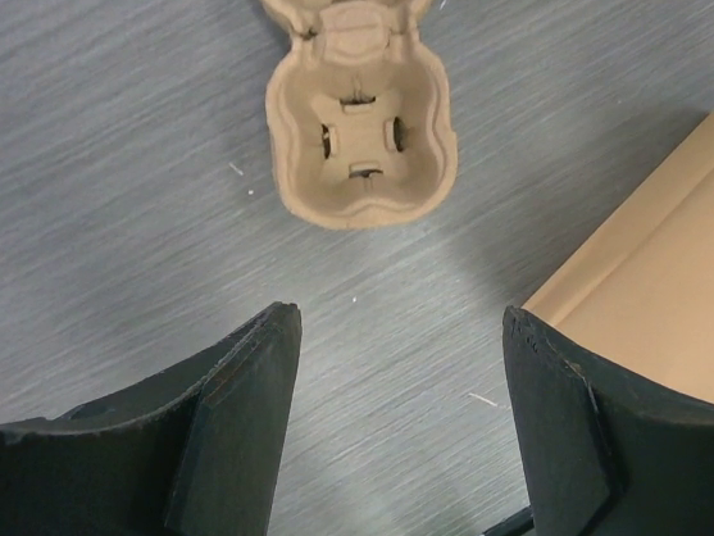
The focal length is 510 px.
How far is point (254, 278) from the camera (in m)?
0.345
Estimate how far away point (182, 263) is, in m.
0.337
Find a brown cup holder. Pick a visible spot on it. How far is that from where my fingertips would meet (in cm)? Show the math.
Where the fingertips would meet: pixel (400, 314), depth: about 14.9 cm
Brown cup holder: pixel (357, 99), depth: about 31.9 cm
Forward = object depth - fingertip depth = 31.9 - 14.9 = 17.0 cm
Right of the fingertips: about -3.1 cm
Down from the fingertips: about -11.5 cm
Total distance = sqrt(forward^2 + right^2 + down^2) = sqrt(17.0^2 + (-3.1)^2 + (-11.5)^2) = 20.8 cm
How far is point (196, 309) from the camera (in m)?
0.342
